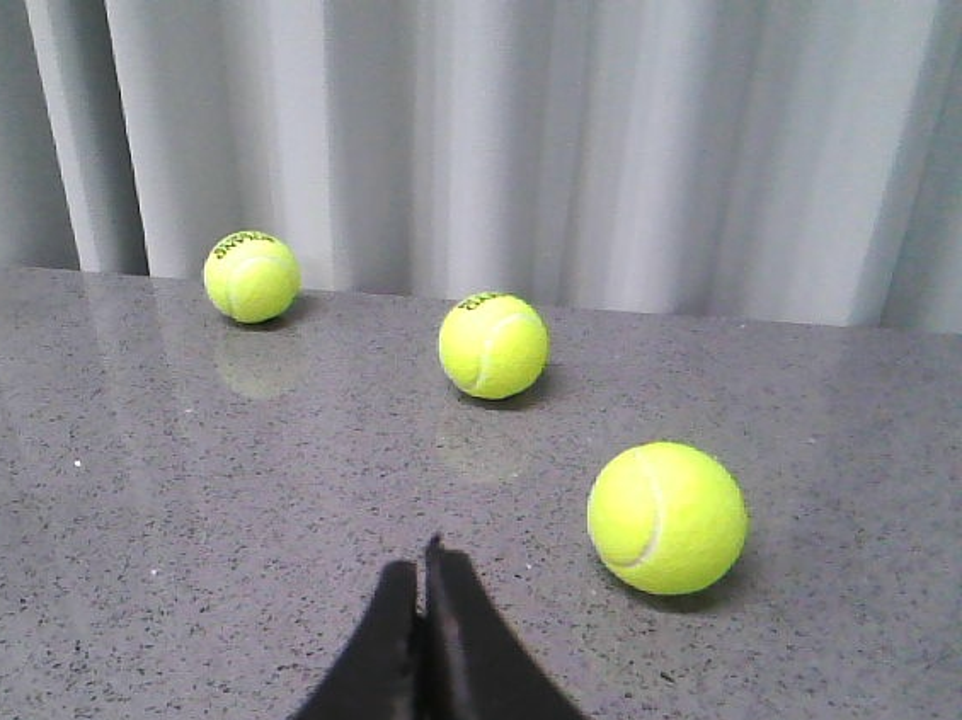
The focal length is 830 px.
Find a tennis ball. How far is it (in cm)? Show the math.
Position in the image: (668, 520)
Opposite edges: (586, 518), (750, 518)
Size in pixels = 750 - 586 = 164 px
Physical size ≈ 6.8 cm
Distance = focal length * physical size / size in pixels = 830 * 6.8 / 164 = 34.4 cm
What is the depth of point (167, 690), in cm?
32.8
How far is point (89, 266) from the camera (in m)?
0.720
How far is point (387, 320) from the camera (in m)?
0.638
